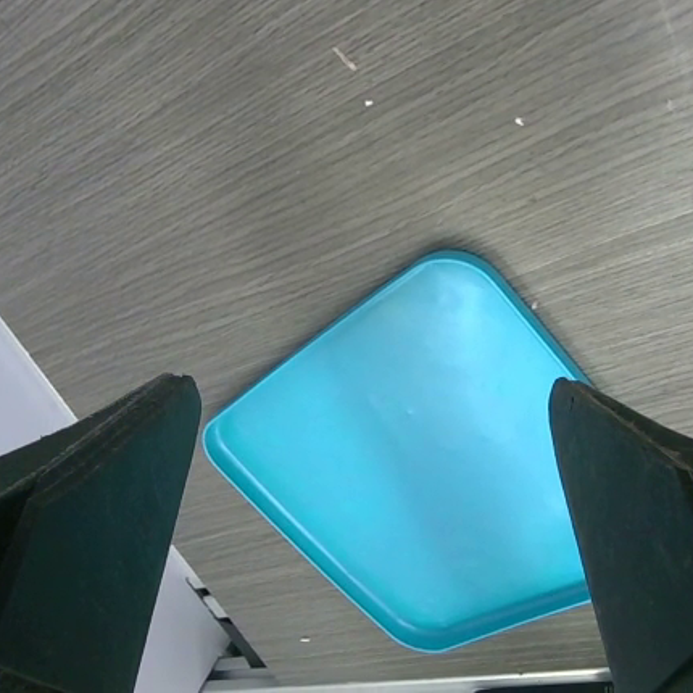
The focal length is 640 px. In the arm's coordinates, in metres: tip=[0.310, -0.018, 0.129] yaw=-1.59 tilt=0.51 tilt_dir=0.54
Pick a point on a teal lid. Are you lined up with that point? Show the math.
Teal lid: at (418, 435)
Spot straight below the gripper: (458, 235)
Gap right in the image ≈ -0.013 m
Gap up in the image ≈ -0.101 m
Image right, in the arm's axes = (cos(yaw), sin(yaw)) = (cos(-1.59), sin(-1.59)) = (-0.019, -1.000)
Image up, in the arm's axes = (-sin(yaw), cos(yaw)) = (1.000, -0.019)
Move = gap right · image right + gap up · image up = -0.013 · (-0.019, -1.000) + (-0.101) · (1.000, -0.019) = (-0.101, 0.015) m
Target = tip + move = (0.310, -0.018) + (-0.101, 0.015) = (0.209, -0.003) m
Distance to move = √((-0.101)² + 0.015²) = 0.102 m
Lined up (within 0.02 m)? 0.102 ≥ 0.02, so no
